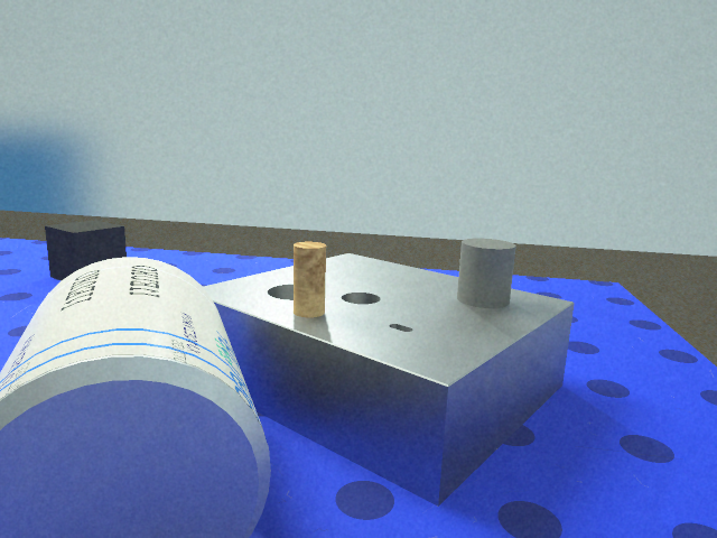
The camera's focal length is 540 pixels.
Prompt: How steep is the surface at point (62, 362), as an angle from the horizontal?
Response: 13 deg

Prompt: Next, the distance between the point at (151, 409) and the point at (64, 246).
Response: 13.9 inches

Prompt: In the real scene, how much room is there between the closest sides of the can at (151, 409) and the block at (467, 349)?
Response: 0.4 inches

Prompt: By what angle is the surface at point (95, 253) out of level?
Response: 90 deg

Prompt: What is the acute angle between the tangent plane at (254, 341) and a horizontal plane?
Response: 90 deg

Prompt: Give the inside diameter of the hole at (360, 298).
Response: 0.8 inches

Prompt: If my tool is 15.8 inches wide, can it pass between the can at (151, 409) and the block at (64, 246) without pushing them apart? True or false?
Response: False

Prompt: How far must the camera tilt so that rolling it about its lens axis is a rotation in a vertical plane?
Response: 14 deg

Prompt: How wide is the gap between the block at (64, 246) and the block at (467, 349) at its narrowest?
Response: 7.7 inches

